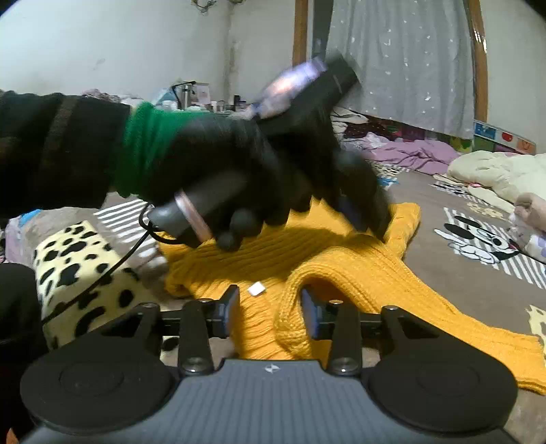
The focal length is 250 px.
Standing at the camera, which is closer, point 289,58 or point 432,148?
point 432,148

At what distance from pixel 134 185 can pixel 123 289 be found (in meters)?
0.10

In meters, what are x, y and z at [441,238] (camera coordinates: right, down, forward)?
(0.279, 0.012, 0.347)

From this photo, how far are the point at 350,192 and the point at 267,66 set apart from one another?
7.412 feet

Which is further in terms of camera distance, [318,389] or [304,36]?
[304,36]

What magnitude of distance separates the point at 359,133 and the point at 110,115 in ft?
4.88

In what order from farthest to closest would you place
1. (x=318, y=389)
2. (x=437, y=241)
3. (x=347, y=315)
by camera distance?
1. (x=437, y=241)
2. (x=347, y=315)
3. (x=318, y=389)

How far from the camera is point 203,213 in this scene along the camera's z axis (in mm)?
169

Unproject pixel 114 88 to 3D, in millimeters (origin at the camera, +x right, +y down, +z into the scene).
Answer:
(-1100, -1001, 1338)

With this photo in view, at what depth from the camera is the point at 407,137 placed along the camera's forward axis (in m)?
1.48

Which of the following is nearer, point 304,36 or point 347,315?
point 347,315

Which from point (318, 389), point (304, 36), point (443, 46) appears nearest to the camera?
point (318, 389)

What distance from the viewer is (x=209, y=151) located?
0.15 meters

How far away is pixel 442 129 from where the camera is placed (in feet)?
4.14

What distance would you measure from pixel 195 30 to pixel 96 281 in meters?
2.41

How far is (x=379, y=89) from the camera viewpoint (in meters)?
1.43

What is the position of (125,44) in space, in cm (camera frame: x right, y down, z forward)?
(-106.4, -136.4, 125.3)

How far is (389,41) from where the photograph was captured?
1.25 metres

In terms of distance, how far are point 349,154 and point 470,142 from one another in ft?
5.62

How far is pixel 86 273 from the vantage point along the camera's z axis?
0.690 feet

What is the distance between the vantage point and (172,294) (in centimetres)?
19.9

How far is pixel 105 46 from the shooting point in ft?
3.73

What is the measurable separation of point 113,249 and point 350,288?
0.834 feet
